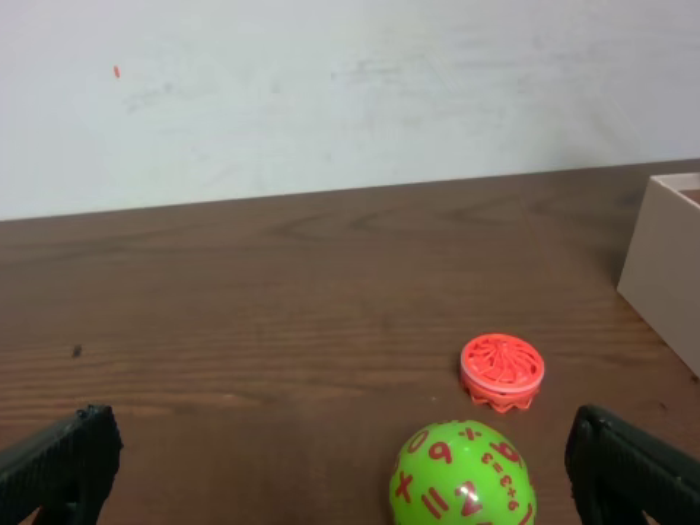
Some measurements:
Question: Estimate depth: the spot at pixel (302,134). (in mm) No need to be exact. Say it as you would aloud.
Answer: Five hundred sixty-four millimetres

Question: Estimate depth: the spot at pixel (126,280). (in mm) No need to be exact. Say it as you would aloud.
Answer: Four hundred fifty-nine millimetres

Question: Estimate depth: the spot at pixel (540,85). (in mm) No need to be exact. Say it as you would aloud.
Answer: Five hundred fifty-six millimetres

Question: Estimate depth: the spot at pixel (635,464). (in mm) No need to be exact. Say it as you would aloud.
Answer: Seventy-eight millimetres

Question: Estimate depth: the spot at pixel (640,25). (in mm) No need to be exact. Say it as you would aloud.
Answer: Five hundred thirty millimetres

Question: Estimate depth: the spot at pixel (343,438). (in mm) No need to be exact. Say it as you would aloud.
Answer: Two hundred ninety-two millimetres

